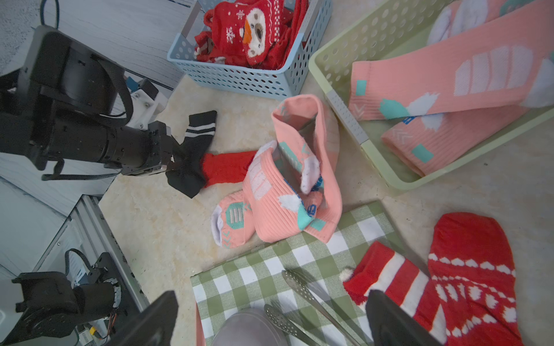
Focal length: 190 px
end effector approach offset of the woven checked cloth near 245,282: 145 mm.
Image vertical correction to aim the jaws at the salmon-pink sock near 489,67: Up.
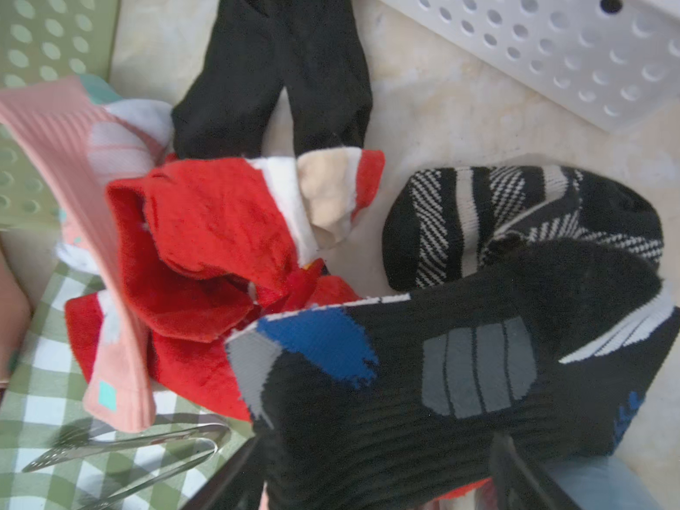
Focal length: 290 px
end effector approach offset of the green basket near 34,39: 173 mm.
Image vertical correction to aim the jaws at the white basket near 613,65: Up.
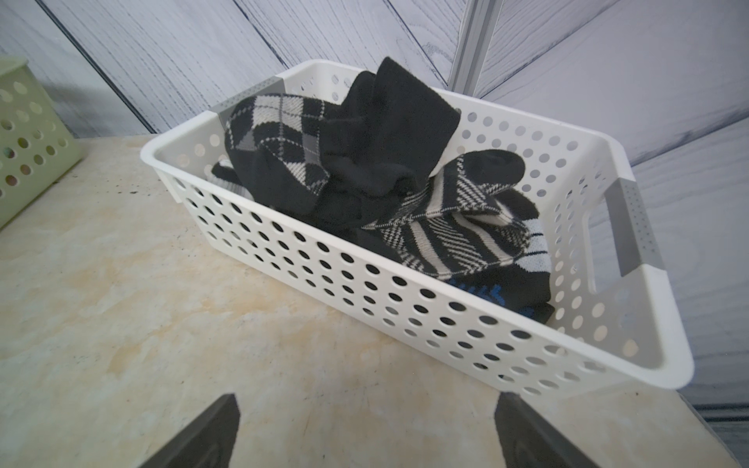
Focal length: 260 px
end effector approach offset of the white basket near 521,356: 26 mm.
